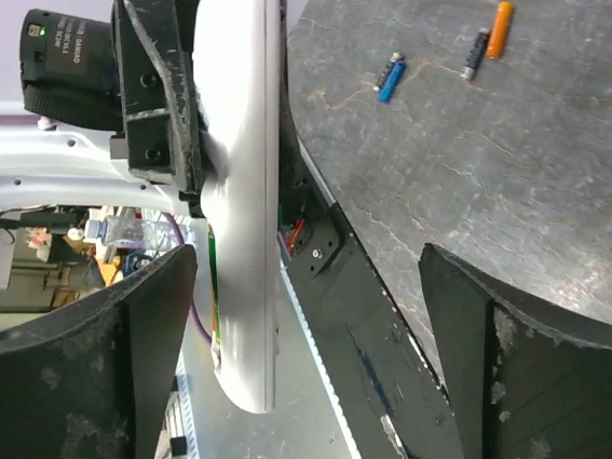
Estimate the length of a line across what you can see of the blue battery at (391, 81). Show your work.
Real size ≈ 4.5 cm
Opposite edges: (381, 102), (402, 60)
Apparent size = √((402 - 381)² + (102 - 60)²) = 47 px
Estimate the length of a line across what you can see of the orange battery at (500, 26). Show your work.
Real size ≈ 4.4 cm
Opposite edges: (492, 57), (507, 2)
Apparent size = √((507 - 492)² + (57 - 2)²) = 57 px
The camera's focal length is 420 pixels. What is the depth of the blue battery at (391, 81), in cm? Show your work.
Distance = focal length · real size / apparent size = 420 · 4.5 / 47 = 40.2 cm
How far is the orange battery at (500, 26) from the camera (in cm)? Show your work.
Distance = focal length · real size / apparent size = 420 · 4.4 / 57 = 32.4 cm
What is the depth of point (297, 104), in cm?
57.7
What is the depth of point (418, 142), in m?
0.389
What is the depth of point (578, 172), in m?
0.273
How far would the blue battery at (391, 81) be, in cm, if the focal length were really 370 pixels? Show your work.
Distance = focal length · real size / apparent size = 370 · 4.5 / 47 = 35.4 cm
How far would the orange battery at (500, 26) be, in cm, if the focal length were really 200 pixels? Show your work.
Distance = focal length · real size / apparent size = 200 · 4.4 / 57 = 15.4 cm
